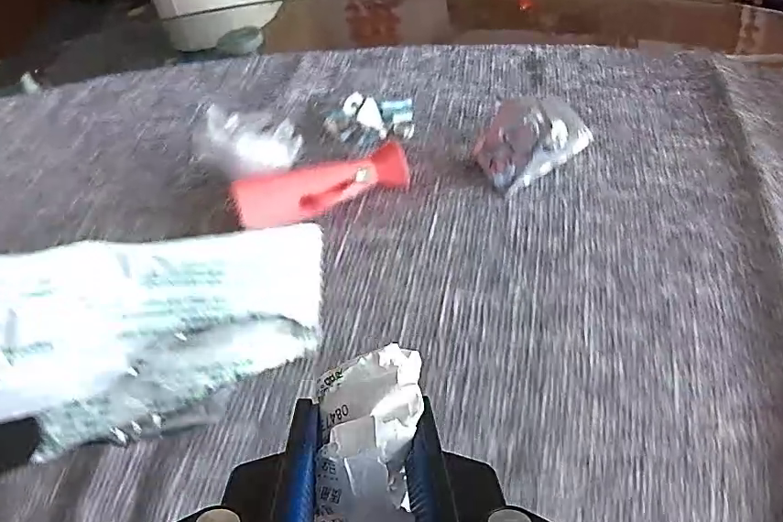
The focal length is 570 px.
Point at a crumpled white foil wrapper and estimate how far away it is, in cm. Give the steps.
Pixel: (367, 457)
Edges: (316, 460), (404, 461)
Apparent size = sqrt((404 - 316)**2 + (461 - 460)**2) = 88 px
Real size ~ 1.6 cm
Distance = focal length * real size / apparent size = 570 * 1.6 / 88 = 10.4 cm
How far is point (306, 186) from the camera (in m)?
0.279
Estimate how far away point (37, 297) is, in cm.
13.7
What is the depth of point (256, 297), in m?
0.174
